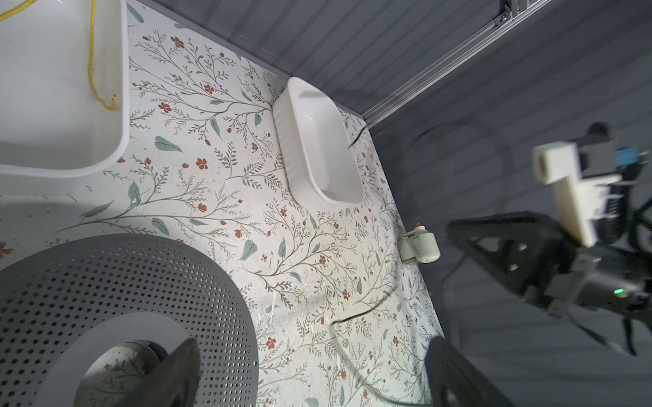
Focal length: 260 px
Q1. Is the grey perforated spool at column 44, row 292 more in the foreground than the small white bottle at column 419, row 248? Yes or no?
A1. yes

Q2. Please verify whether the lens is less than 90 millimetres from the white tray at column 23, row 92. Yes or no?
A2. no

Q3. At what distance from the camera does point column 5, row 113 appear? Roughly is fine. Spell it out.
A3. two hundred eight millimetres

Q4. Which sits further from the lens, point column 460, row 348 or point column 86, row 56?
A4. point column 460, row 348

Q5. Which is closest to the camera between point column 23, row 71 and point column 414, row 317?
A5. point column 23, row 71

